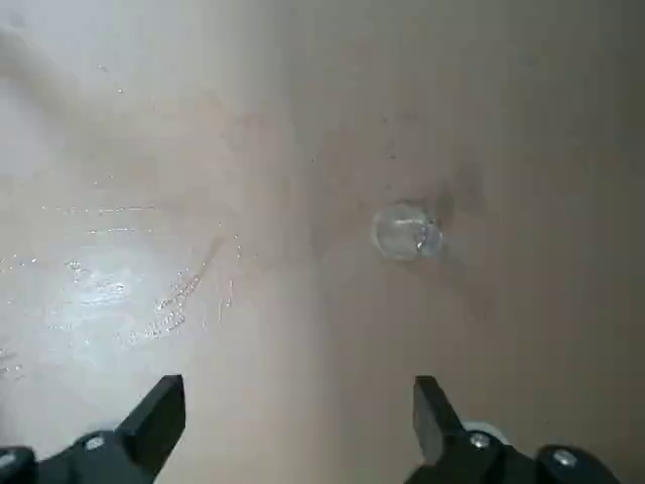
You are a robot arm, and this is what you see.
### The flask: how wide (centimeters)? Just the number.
10.8

